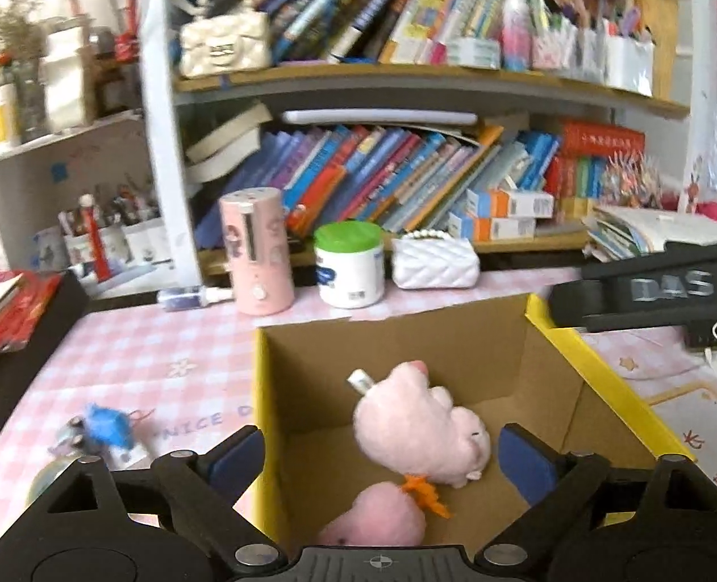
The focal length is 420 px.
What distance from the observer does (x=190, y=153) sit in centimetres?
61.0

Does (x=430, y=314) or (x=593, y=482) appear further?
(x=430, y=314)

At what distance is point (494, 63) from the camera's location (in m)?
0.556

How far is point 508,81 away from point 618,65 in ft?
0.690

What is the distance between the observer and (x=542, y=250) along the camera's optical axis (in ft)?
2.393

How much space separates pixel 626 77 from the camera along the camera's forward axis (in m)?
0.559

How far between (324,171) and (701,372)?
0.639 metres

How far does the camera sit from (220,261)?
0.677 meters

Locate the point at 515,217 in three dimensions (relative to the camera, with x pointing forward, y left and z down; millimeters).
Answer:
(695, -270, -131)

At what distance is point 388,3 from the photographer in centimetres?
57.0

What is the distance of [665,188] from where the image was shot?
715 millimetres

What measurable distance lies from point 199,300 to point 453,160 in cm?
47.3

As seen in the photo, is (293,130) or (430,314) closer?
(430,314)

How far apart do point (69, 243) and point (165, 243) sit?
0.239 m

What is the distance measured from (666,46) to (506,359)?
74.9cm

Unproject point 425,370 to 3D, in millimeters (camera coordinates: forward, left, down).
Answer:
(338, -54, 64)

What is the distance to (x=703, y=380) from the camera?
0.393 meters

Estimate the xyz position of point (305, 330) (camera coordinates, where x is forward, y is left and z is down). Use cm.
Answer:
(33.6, 4.2, 3.1)

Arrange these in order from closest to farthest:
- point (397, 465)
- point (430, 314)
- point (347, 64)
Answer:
1. point (397, 465)
2. point (430, 314)
3. point (347, 64)

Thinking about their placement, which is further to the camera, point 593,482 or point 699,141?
point 699,141

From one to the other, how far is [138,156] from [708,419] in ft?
3.529

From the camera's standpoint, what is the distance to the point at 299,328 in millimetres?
334

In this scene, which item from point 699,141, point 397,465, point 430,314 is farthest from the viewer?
point 699,141
